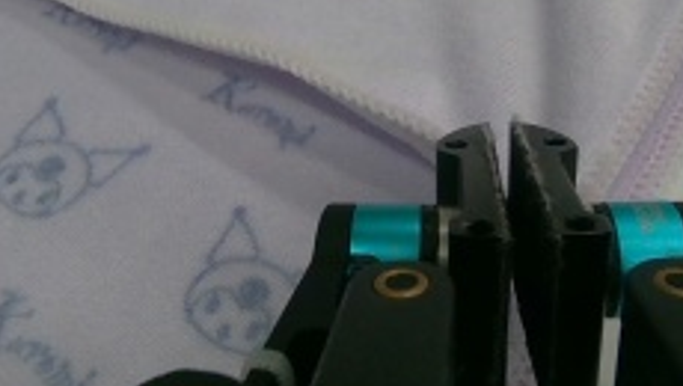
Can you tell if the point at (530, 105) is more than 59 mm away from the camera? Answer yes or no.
Yes
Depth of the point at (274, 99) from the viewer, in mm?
146 mm
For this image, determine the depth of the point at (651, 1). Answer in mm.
145 mm
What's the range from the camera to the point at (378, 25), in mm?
153 mm
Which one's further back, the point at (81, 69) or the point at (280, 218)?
The point at (81, 69)
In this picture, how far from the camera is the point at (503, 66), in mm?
135 mm
